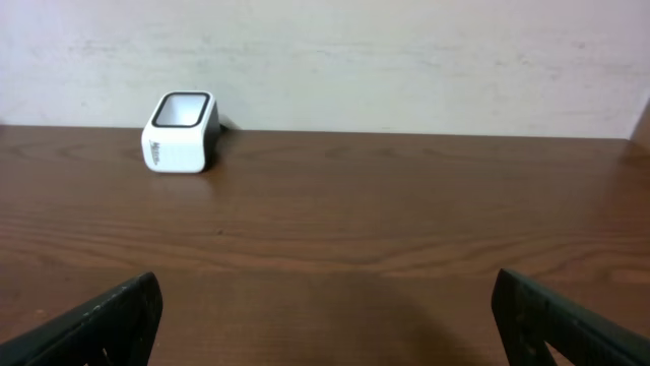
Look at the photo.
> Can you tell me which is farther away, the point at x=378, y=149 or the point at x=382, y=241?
The point at x=378, y=149.
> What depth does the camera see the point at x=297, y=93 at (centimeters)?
56.4 cm.
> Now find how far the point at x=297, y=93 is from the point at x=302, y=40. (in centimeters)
8.6 cm.
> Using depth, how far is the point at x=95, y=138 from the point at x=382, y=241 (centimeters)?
52.9 cm.
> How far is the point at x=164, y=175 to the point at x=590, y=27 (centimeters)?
67.5 cm.
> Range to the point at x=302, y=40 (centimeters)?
51.9 cm.
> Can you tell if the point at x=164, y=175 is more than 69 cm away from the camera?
Nope.
